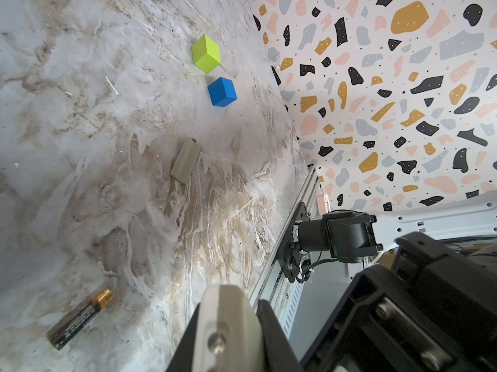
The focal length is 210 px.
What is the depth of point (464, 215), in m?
0.311
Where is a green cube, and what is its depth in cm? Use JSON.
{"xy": [206, 49], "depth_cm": 30.1}
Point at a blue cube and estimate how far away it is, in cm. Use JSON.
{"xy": [222, 93], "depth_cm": 32.2}
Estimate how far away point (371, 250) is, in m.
0.368
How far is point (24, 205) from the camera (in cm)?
14.6
